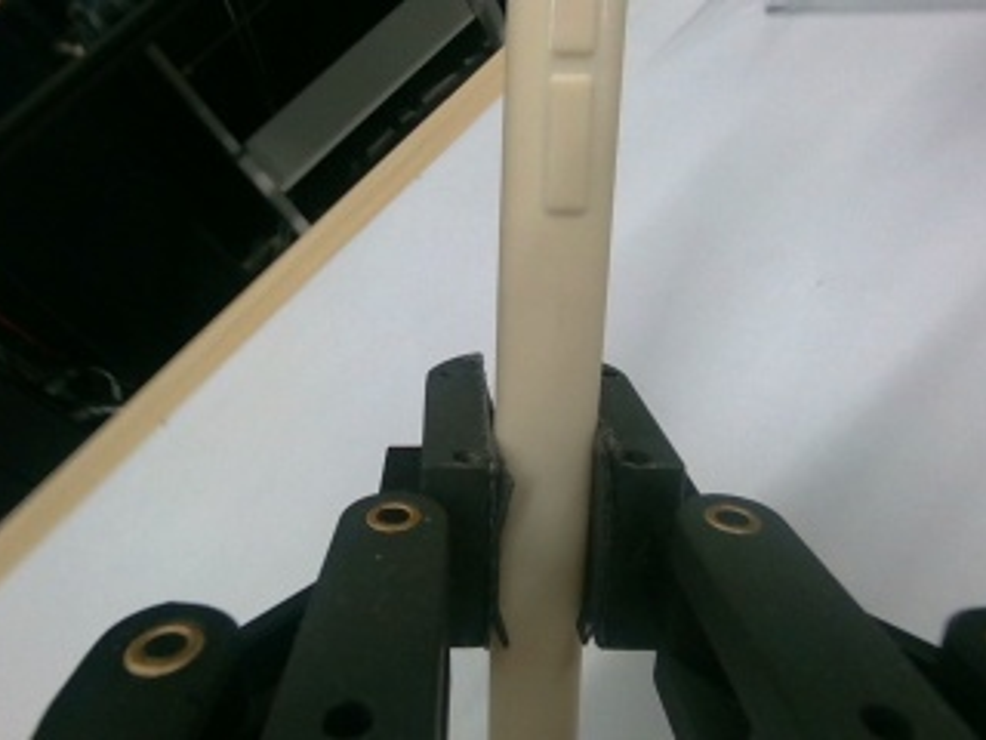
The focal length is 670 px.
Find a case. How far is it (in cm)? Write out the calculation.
Position in the image: (556, 232)
Edge pixels: (498, 368), (599, 371)
Apparent span = sqrt((599 - 498)^2 + (371 - 368)^2) = 101 px
Physical span: about 1.2 cm
Depth = focal length * physical span / apparent span = 670 * 1.2 / 101 = 8.0 cm
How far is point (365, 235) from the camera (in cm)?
38.5
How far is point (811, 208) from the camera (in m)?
0.24
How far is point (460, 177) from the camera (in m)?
0.37
